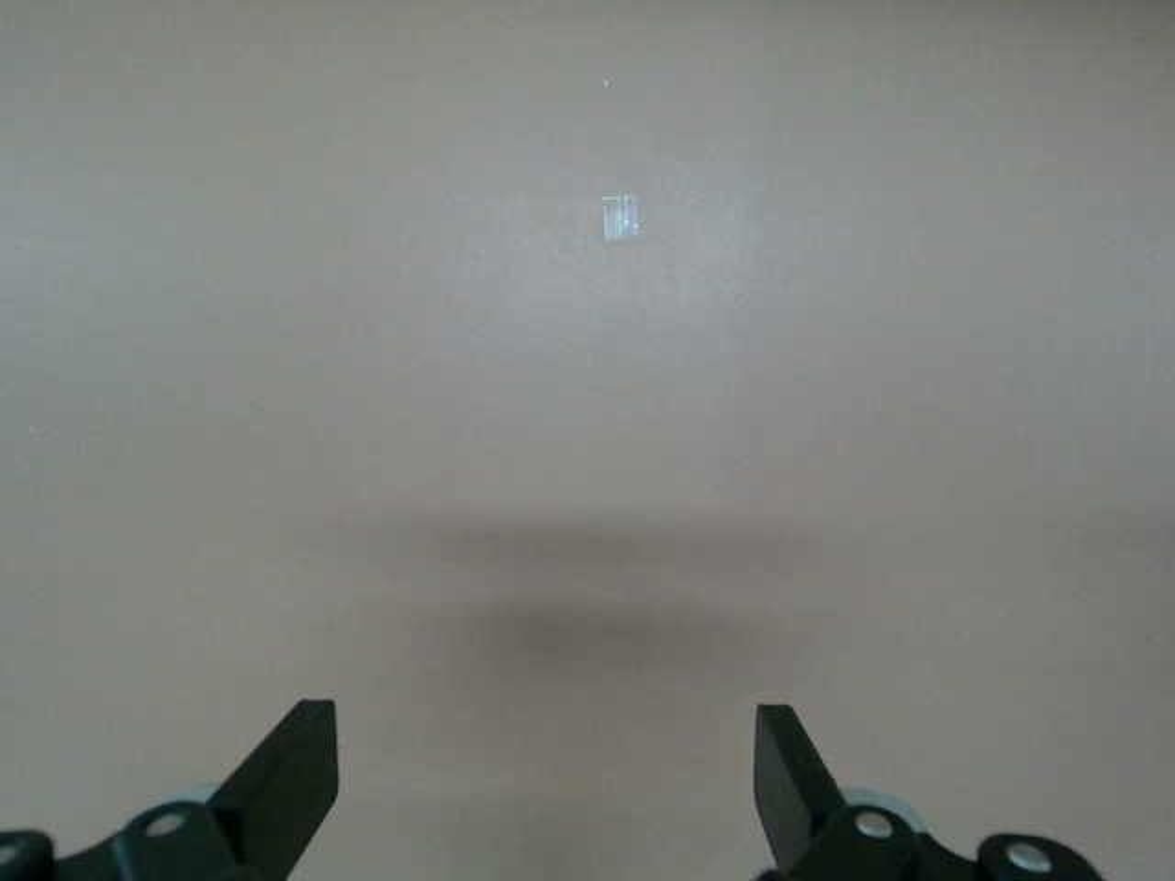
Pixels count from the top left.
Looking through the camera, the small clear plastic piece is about 0.498 m away.
